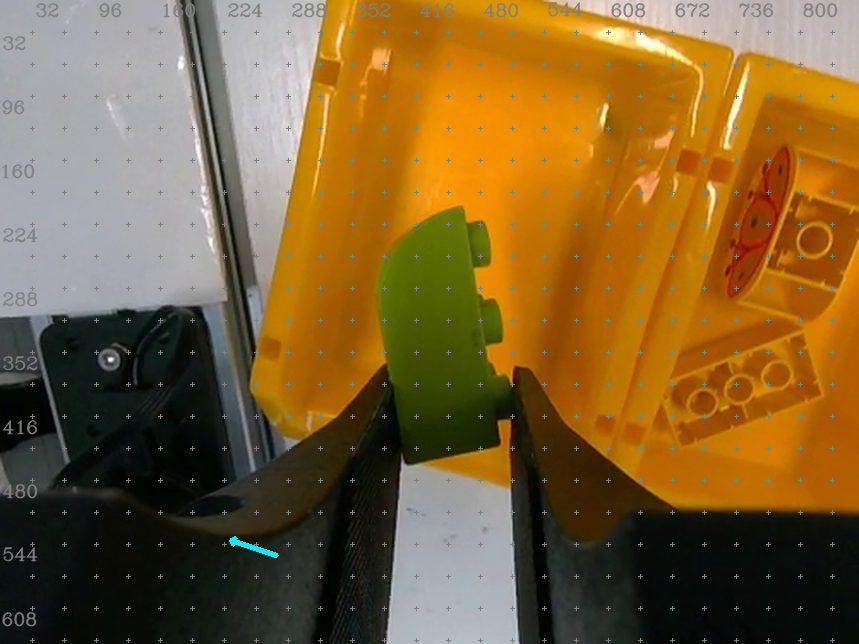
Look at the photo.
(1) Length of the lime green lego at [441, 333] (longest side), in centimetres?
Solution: 4.7
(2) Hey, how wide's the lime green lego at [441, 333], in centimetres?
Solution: 2.3
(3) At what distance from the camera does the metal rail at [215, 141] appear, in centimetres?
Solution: 28.2
